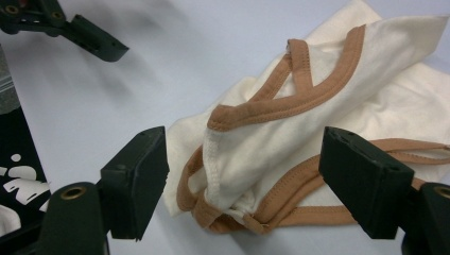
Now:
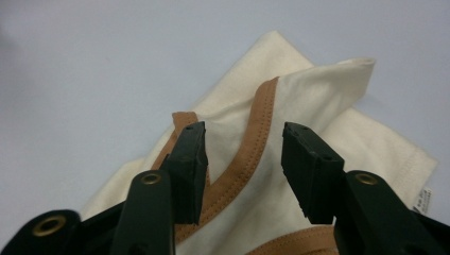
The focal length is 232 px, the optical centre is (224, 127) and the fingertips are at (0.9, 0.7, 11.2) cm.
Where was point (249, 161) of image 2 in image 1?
[345, 73]
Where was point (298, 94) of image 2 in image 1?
[383, 34]
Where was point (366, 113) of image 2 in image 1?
[435, 66]
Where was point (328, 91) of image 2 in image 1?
[406, 39]
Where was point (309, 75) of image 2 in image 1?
[392, 22]
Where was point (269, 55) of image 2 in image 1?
[354, 14]
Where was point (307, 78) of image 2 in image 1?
[391, 23]
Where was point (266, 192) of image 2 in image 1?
[349, 111]
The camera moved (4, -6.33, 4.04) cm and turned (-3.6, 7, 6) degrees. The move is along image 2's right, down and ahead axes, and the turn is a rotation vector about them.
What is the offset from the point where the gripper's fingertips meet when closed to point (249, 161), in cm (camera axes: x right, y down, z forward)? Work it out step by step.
Same point in image 1: (345, 73)
Lens distortion: small
With the camera's turn undone = (345, 73) rotated by (3.6, -7, -6) degrees = (306, 50)
Disparity in y = 50 - 161 = -111 px
Pixels from centre = 50 - 127 = -77 px
Depth = (focal length · move down - pixels from centre · move ahead) / disparity = (232 · (-6.33) - (-77) · 4.04) / (-111) = (-1468.56 - (-311.08)) / (-111) = -1157.48 / (-111) = 10.4 cm
Right of the camera = (x - centre x) · depth / focal length = (249 - 224) · 10.4 / 232 = 1.1 cm
Down from the camera = (y - centre y) · depth / focal length = (161 - 127) · 10.4 / 232 = 1.5 cm
Offset = (right, down, depth) - fingertips = (1.1, 1.5, 10.4) - (0.9, 0.7, 11.2) = (0.2, 0.8, -0.8) cm
Would closing now pinch that exact spot? yes
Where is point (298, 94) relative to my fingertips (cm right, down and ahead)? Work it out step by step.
Same point in image 1: (383, 34)
Lens distortion: small
With the camera's turn undone = (383, 34) rotated by (3.6, -7, -6) degrees = (338, 10)
Disparity in y = 10 - 94 = -84 px
Pixels from centre = 10 - 127 = -117 px
Depth = (focal length · move down - pixels from centre · move ahead) / disparity = (232 · (-6.33) - (-117) · 4.04) / (-84) = (-1468.56 - (-472.68)) / (-84) = -995.88 / (-84) = 11.9 cm
Right of the camera = (x - centre x) · depth / focal length = (298 - 224) · 11.9 / 232 = 3.8 cm
Down from the camera = (y - centre y) · depth / focal length = (94 - 127) · 11.9 / 232 = -1.7 cm
Offset = (right, down, depth) - fingertips = (3.8, -1.7, 11.9) - (0.9, 0.7, 11.2) = (2.9, -2.4, 0.7) cm
Would closing now pinch that exact spot? no
